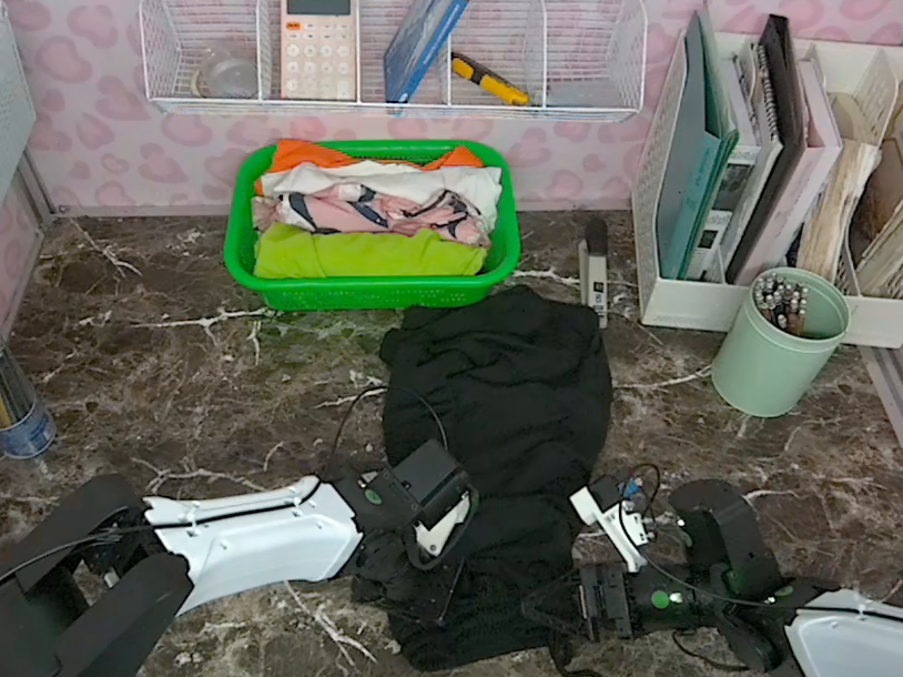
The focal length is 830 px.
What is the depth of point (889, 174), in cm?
103.9
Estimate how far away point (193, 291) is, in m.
1.15
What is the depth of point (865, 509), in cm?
93.2
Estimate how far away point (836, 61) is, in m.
1.04
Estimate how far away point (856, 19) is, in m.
1.04
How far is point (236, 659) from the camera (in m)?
0.83
